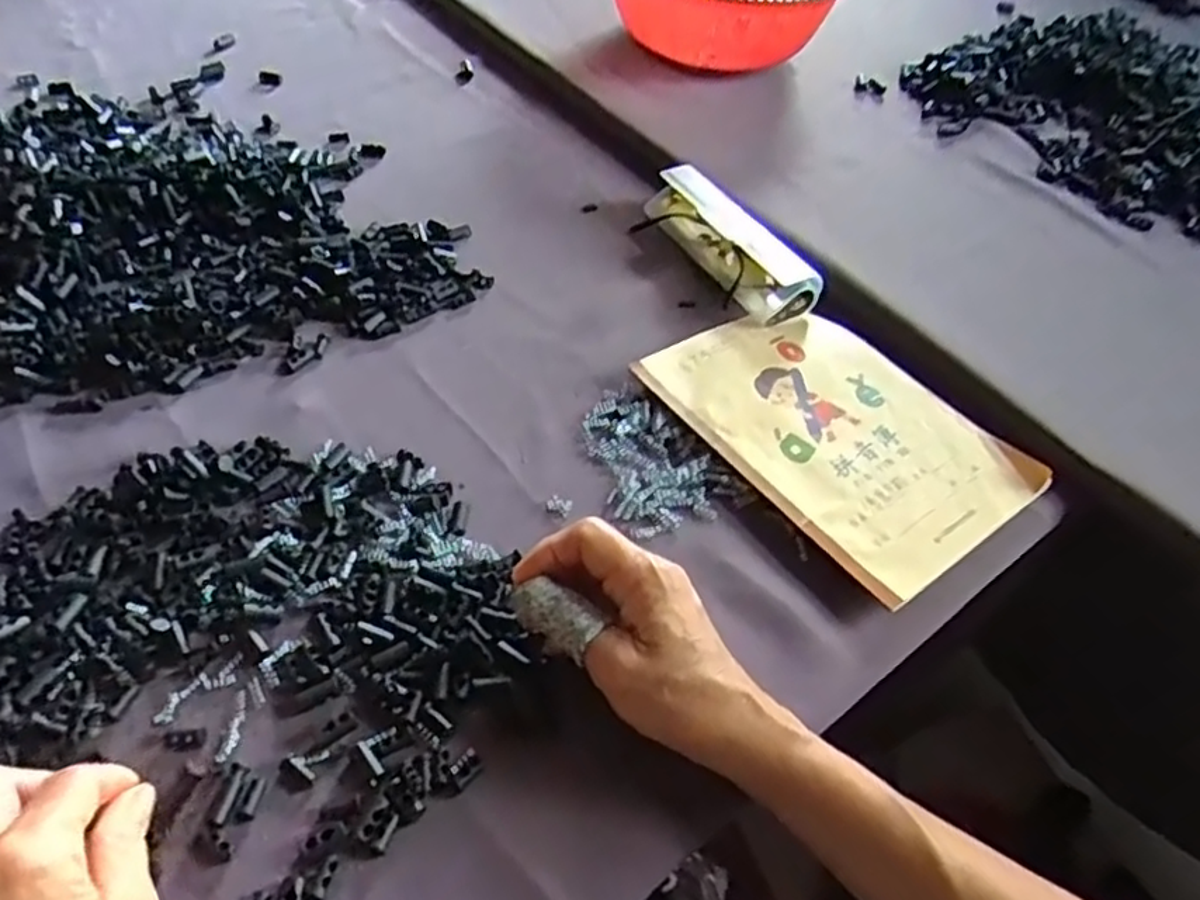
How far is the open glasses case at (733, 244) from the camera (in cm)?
58.2
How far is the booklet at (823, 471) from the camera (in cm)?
49.2
